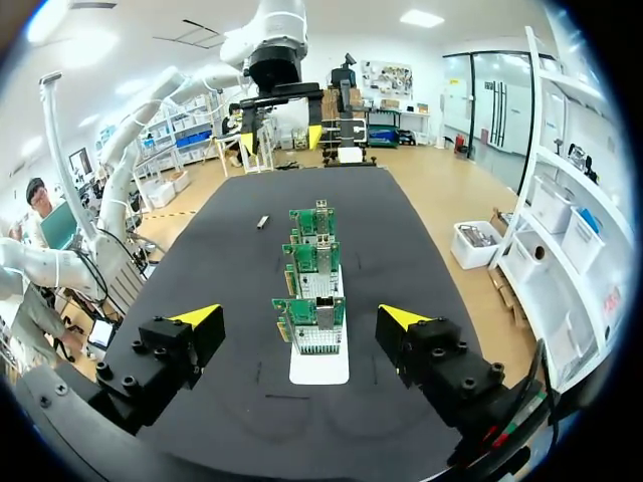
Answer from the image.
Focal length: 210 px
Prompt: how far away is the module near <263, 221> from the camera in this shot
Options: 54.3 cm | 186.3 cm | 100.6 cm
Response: 54.3 cm

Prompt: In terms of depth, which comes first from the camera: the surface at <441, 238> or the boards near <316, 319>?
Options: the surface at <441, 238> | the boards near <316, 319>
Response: the boards near <316, 319>

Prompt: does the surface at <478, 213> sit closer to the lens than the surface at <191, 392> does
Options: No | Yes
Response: No

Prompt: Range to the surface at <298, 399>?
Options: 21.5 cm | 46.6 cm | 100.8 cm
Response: 21.5 cm

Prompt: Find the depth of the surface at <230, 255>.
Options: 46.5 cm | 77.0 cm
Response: 46.5 cm

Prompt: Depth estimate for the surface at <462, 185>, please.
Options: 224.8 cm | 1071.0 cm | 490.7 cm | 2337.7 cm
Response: 224.8 cm

